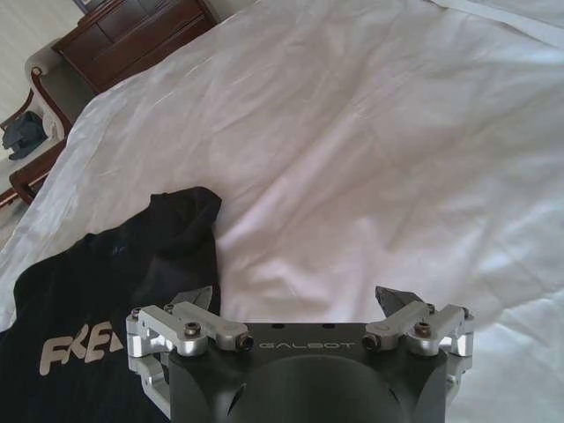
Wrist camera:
Checking: how far is the spot at pixel (152, 29) from my camera right now in centimeters? -> 261.4 cm
So how far away from us is the spot at pixel (511, 196) in this picture in centimeters? -> 27.9 cm
I need to know which is nearer the camera, the spot at pixel (132, 246) or the spot at pixel (239, 347). -> The spot at pixel (239, 347)
Estimate the distance between the camera and the spot at pixel (359, 301). Measure in centimeters. -> 29.4 cm
i need the depth for the spot at pixel (85, 270)
Measure in centimeters. -> 55.9 cm
How far from the camera would you say the spot at pixel (30, 154) is in centimeters? -> 291.1 cm
Next, the distance between the spot at pixel (152, 29) and the spot at pixel (85, 270). Measure in centimeters. -> 263.0 cm
The spot at pixel (511, 196) to the spot at pixel (132, 246), how far in centimeters? -> 49.9 cm
